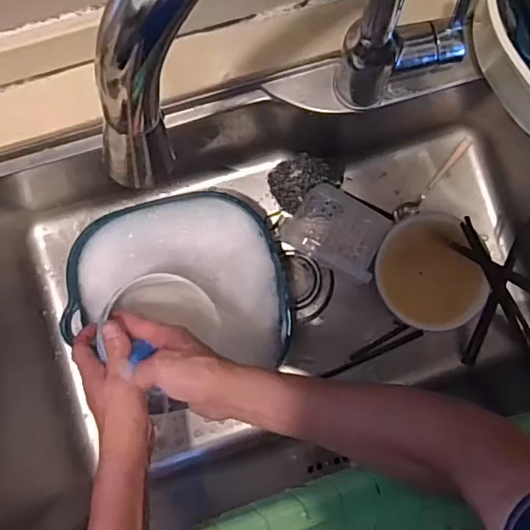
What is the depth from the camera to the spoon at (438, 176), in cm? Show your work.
Opposite edges: (472, 141), (394, 221)
Actual size across the view ≈ 15.8 cm
Apparent size = √((472 − 394)² + (221 − 141)²) = 112 px
Focal length ≈ 520 px
Depth = focal length × actual size ÷ apparent size = 520 × 15.8 ÷ 112 = 73.4 cm
